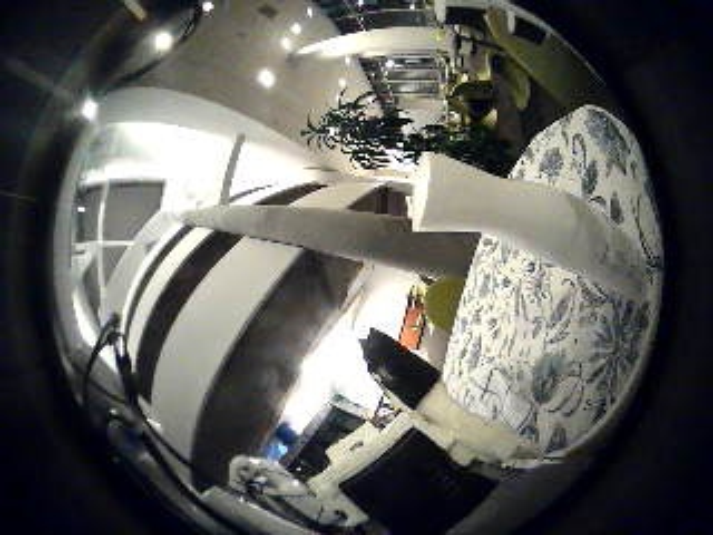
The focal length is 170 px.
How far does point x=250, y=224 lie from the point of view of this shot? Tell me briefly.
Maybe 2.42 m.
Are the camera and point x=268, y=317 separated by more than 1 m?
yes
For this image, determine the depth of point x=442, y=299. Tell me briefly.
1.32 m from the camera.
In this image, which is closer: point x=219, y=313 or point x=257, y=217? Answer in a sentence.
Point x=219, y=313 is closer.
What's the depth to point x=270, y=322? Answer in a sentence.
I'd estimate 1.88 m.
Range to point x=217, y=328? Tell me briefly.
Somewhere near 1.52 m.
